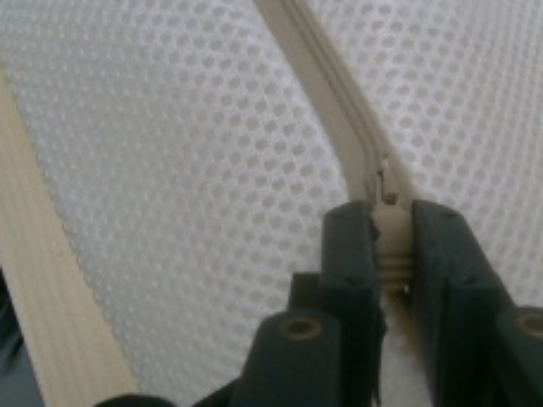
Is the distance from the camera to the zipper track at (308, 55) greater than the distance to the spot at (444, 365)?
yes
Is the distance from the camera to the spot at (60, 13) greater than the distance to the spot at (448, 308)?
yes
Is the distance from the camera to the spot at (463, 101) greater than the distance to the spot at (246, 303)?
yes
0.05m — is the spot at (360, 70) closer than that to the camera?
no
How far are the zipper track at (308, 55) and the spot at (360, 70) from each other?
It comes to 0.013m.
